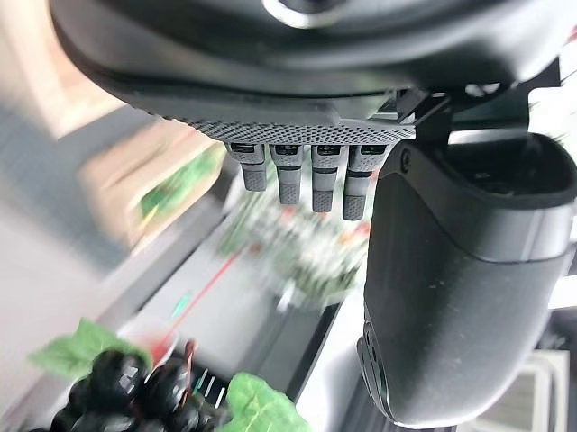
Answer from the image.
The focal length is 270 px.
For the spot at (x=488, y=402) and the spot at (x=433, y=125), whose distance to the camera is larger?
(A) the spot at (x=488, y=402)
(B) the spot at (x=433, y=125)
(A)
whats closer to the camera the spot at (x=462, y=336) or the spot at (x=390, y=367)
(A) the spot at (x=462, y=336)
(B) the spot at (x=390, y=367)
(A)
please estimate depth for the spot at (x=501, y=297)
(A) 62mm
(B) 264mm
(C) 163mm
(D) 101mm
(A)
